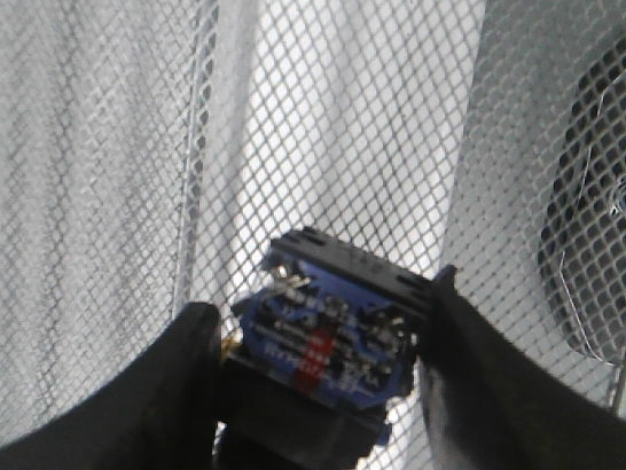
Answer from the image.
Guess how far the point at (475, 343) is from the lens. Give it in m. -> 0.094
how far apart the point at (304, 166) and the point at (615, 33)
Give it in m. -> 0.129
how far away is the point at (266, 162) from the camera in this shot
Give it in m. -> 0.236
How far apart are the point at (318, 206) and the point at (475, 343) in real space, point to point, in m? -> 0.149
distance from the point at (266, 162) to the point at (162, 202), in m? -> 0.049
Who's farther from the camera here, the point at (615, 33) or the point at (162, 202)? -> point at (162, 202)
